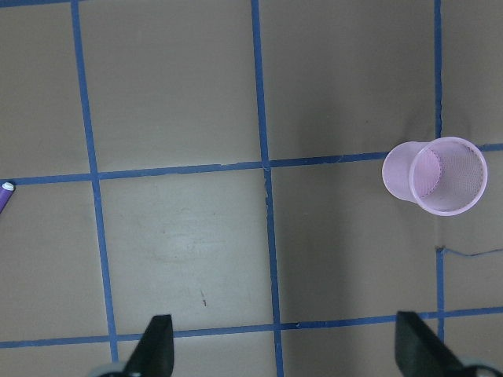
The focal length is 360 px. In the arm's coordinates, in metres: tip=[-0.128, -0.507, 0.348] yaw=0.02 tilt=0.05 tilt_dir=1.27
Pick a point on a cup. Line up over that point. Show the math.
Cup: at (438, 174)
Going straight down, the gripper lands at: (260, 214)
Gap right in the picture ~ 0.250 m
Gap up in the picture ~ 0.050 m
Picture right, in the arm's axes = (cos(yaw), sin(yaw)) = (cos(0.02), sin(0.02)) = (1.000, 0.020)
Picture up, in the arm's axes = (-sin(yaw), cos(yaw)) = (-0.020, 1.000)
Move = gap right * picture right + gap up * picture up = 0.250 * (1.000, 0.020) + 0.050 * (-0.020, 1.000) = (0.249, 0.055) m
Target = tip + move = (-0.128, -0.507) + (0.249, 0.055) = (0.121, -0.452) m
Distance to move = sqrt(0.249**2 + 0.055**2) = 0.255 m
Already lined up (within 0.02 m)? 0.255 >= 0.02, so no
